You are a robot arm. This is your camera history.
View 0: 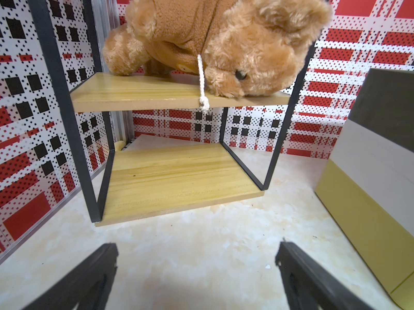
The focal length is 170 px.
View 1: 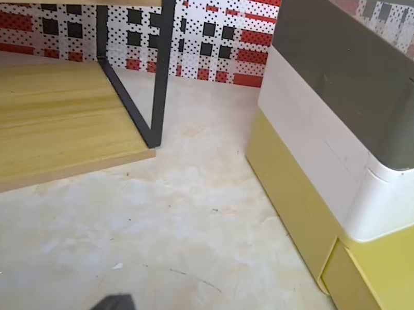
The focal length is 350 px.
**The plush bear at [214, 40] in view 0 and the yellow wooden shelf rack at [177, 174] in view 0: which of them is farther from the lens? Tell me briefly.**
Probably the yellow wooden shelf rack.

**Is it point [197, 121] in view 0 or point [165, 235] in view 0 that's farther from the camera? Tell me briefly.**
Point [197, 121] in view 0 is further away.

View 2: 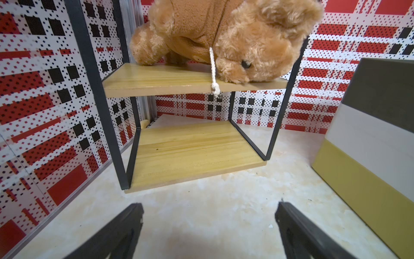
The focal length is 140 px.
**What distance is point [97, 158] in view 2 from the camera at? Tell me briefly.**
14.1 inches or so.

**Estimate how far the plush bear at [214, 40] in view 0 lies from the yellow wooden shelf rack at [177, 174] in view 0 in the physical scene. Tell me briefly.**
Roughly 9.2 inches in a straight line.

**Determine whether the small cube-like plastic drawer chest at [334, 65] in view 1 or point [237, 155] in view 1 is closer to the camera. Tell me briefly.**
The small cube-like plastic drawer chest at [334, 65] in view 1 is closer.

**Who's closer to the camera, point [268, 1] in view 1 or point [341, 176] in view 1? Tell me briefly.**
It's point [341, 176] in view 1.

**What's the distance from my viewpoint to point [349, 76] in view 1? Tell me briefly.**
Roughly 9.4 inches.

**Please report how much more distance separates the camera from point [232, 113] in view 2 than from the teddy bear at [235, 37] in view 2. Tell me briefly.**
That's about 13.6 inches.

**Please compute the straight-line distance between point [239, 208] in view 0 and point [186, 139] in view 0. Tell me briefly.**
I'd say 11.5 inches.

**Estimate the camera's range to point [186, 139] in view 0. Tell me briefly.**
21.3 inches, roughly.

